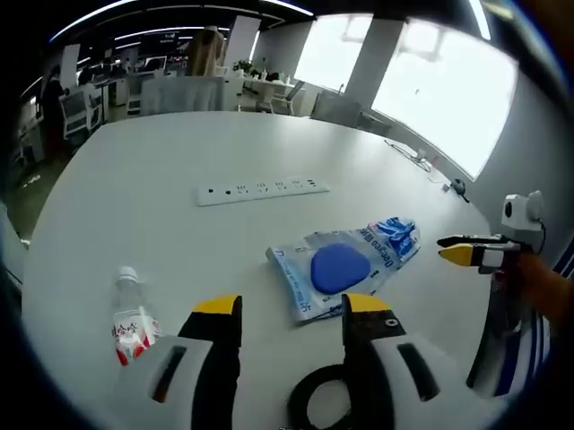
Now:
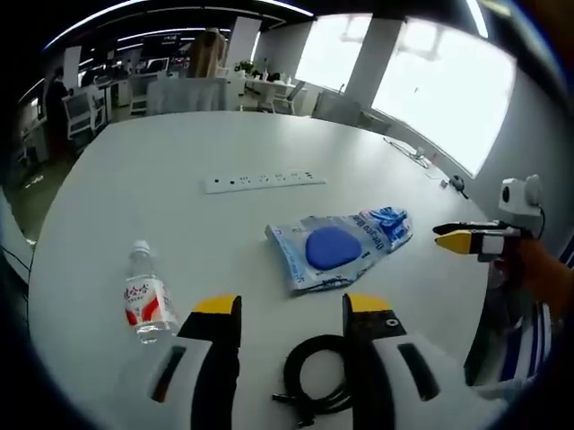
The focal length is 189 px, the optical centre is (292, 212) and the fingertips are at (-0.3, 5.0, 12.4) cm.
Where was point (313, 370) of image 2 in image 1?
[320, 406]
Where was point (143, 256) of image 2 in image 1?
[129, 285]
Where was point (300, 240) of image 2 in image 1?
[305, 261]
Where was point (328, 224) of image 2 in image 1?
[334, 241]
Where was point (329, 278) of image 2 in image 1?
[337, 303]
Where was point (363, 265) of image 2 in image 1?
[372, 286]
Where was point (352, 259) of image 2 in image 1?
[360, 279]
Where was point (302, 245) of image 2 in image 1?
[307, 266]
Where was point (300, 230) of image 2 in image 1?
[305, 249]
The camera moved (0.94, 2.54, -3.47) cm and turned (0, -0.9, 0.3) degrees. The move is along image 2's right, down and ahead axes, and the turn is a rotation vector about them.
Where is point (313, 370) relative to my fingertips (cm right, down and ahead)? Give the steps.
Match in image 1: (320, 406)
Lens distortion: too large to triangulate
Depth ≈ 16.4 cm
Right of the camera ≈ 2.5 cm
Down from the camera ≈ 18.6 cm
From the fingertips = (right, down, depth) - fingertips = (2.5, 18.6, 16.4) - (-0.3, 5.0, 12.4) = (2.8, 13.6, 4.0) cm
Would closing now pinch that exact spot? no
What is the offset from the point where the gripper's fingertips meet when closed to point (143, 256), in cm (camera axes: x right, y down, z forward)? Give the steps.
Match in image 1: (129, 285)
Lens distortion: too large to triangulate
Depth ≈ 16.8 cm
Right of the camera ≈ -17.7 cm
Down from the camera ≈ 5.2 cm
From the fingertips = (right, down, depth) - fingertips = (-17.7, 5.2, 16.8) - (-0.3, 5.0, 12.4) = (-17.4, 0.2, 4.4) cm
Would closing now pinch that exact spot? no
